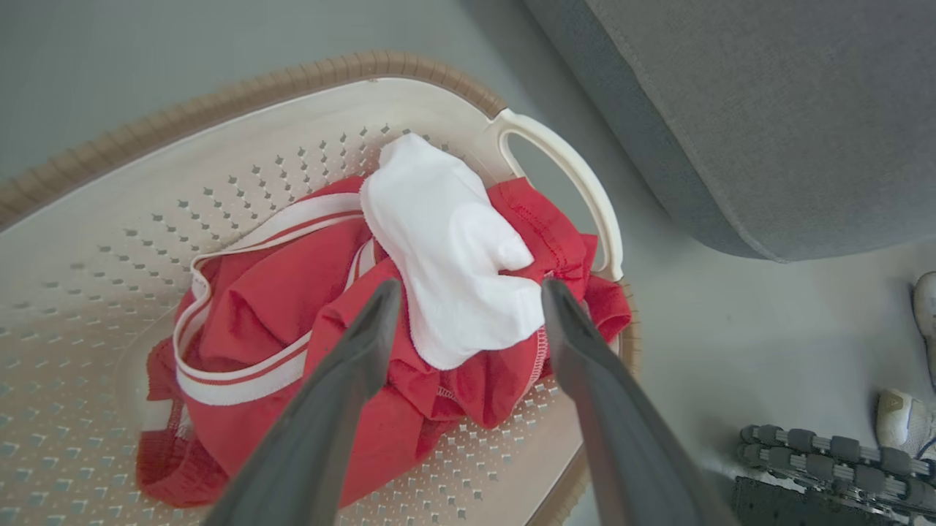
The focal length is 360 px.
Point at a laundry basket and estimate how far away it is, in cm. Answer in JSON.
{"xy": [161, 191], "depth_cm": 14.3}
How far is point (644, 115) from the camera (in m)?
0.312
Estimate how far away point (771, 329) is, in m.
0.467
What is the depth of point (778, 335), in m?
0.470
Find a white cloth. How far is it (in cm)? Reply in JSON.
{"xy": [450, 242], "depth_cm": 17.1}
